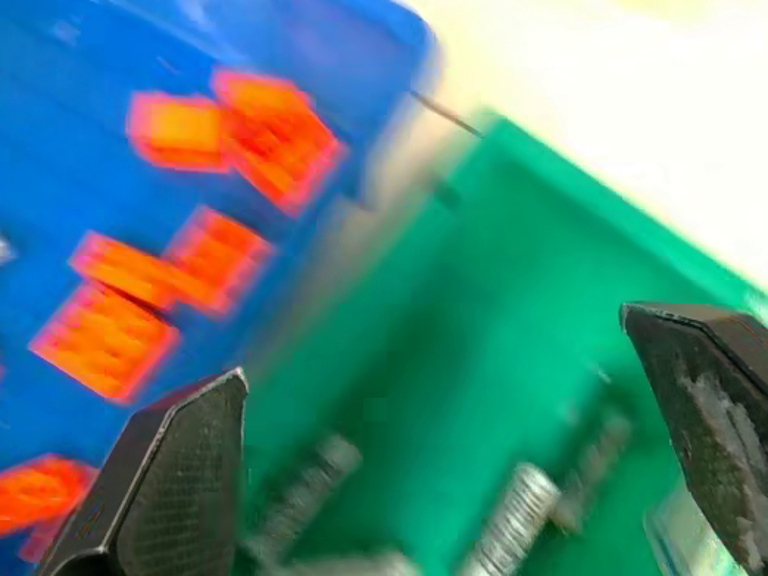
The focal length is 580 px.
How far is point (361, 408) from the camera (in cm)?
20.8
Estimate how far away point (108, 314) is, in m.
0.20
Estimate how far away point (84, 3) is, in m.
0.24
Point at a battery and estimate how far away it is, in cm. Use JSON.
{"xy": [523, 511], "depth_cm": 20.4}
